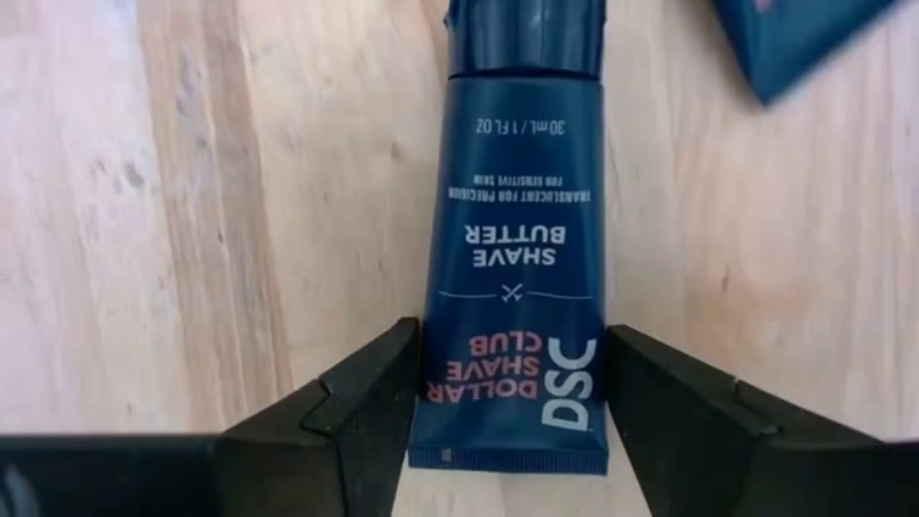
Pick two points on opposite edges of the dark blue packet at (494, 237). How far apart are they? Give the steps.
True span ≈ 3.4 cm
Opposite edges: (432, 237), (603, 237)
Apparent span = 603 - 432 = 171 px
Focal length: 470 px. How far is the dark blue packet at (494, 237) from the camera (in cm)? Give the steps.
Depth = focal length · true span / apparent span = 470 · 3.4 / 171 = 9.3 cm
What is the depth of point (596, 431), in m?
0.092
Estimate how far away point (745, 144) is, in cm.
10.2
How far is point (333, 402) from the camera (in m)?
0.066
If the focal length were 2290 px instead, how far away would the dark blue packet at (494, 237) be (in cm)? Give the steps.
Depth = focal length · true span / apparent span = 2290 · 3.4 / 171 = 45.5 cm
